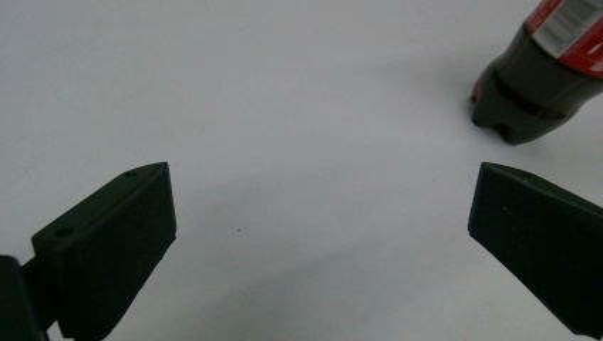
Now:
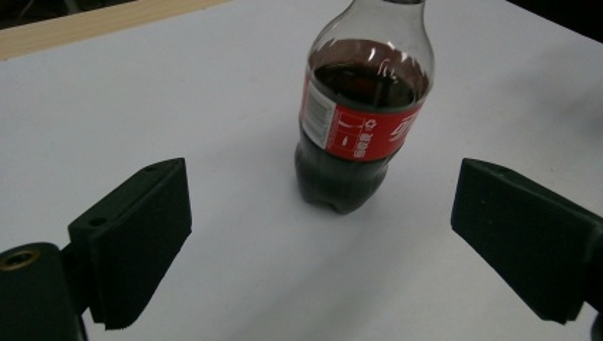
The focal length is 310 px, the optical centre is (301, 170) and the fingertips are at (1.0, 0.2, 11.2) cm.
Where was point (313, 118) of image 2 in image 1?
[563, 21]
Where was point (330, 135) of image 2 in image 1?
[579, 41]
